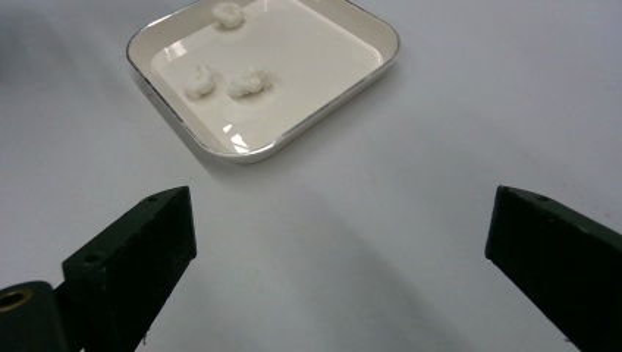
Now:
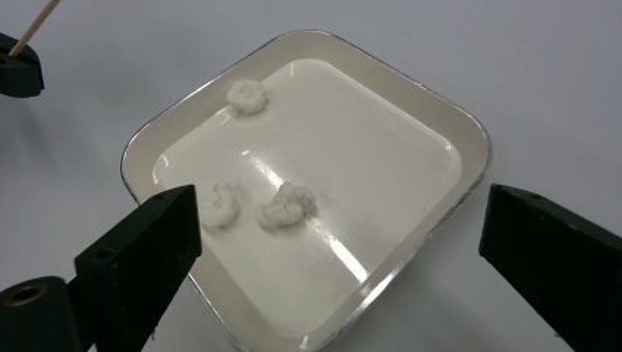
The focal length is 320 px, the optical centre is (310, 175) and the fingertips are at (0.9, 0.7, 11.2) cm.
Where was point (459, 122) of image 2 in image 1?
[381, 32]
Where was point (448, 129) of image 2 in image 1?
[374, 39]
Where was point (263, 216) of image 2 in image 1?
[232, 85]
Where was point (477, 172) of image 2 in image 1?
[387, 58]
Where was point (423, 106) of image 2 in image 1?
[357, 23]
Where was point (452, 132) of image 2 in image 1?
[377, 41]
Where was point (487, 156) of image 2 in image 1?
[396, 48]
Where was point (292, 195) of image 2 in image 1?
[254, 72]
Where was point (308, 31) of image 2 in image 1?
out of view
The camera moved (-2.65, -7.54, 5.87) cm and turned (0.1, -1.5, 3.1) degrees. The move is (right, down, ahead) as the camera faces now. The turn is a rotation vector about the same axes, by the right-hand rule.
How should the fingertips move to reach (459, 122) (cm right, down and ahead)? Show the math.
In image 1: (381, 32)
Lens distortion: small
With the camera's turn undone = (381, 32) rotated by (-0.1, 1.5, -3.1) degrees = (382, 28)
Parallax in y = 28 − 122 = -94 px
Pixels from centre = 28 − 175 = -147 px
Depth = (focal length × move down − pixels from centre × move ahead) / parallax = (320 × (-7.54) − (-147) × 5.87) / (-94) = (-2412.8 − (-862.89)) / (-94) = -1549.91 / (-94) = 16.5 cm
Right of the camera = (x − centre x) × depth / focal length = (459 − 310) × 16.5 / 320 = 7.7 cm
Down from the camera = (y − centre y) × depth / focal length = (122 − 175) × 16.5 / 320 = -2.7 cm
From the fingertips = (right, down, depth) − fingertips = (7.7, -2.7, 16.5) − (0.9, 0.7, 11.2) = (6.8, -3.4, 5.3) cm
Between the fingers? no
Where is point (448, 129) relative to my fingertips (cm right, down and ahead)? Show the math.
In image 1: (374, 39)
Lens distortion: small
With the camera's turn undone = (374, 39) rotated by (-0.1, 1.5, -3.1) degrees = (375, 35)
Parallax in y = 35 − 129 = -94 px
Pixels from centre = 35 − 175 = -140 px
Depth = (focal length × move down − pixels from centre × move ahead) / parallax = (320 × (-7.54) − (-140) × 5.87) / (-94) = (-2412.8 − (-821.8)) / (-94) = -1591 / (-94) = 16.9 cm
Right of the camera = (x − centre x) × depth / focal length = (448 − 310) × 16.9 / 320 = 7.3 cm
Down from the camera = (y − centre y) × depth / focal length = (129 − 175) × 16.9 / 320 = -2.4 cm
From the fingertips = (right, down, depth) − fingertips = (7.3, -2.4, 16.9) − (0.9, 0.7, 11.2) = (6.4, -3.1, 5.7) cm
Between the fingers? no
